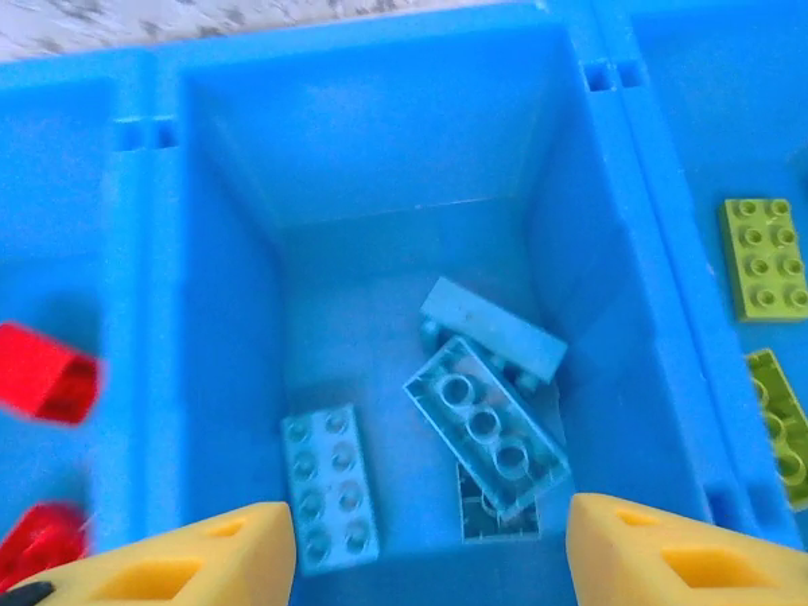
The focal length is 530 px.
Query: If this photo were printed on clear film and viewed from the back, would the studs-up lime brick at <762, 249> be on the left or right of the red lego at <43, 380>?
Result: left
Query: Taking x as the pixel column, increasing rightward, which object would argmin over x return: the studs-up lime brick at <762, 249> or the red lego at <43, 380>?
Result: the red lego
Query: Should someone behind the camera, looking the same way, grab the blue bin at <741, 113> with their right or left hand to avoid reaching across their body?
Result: right
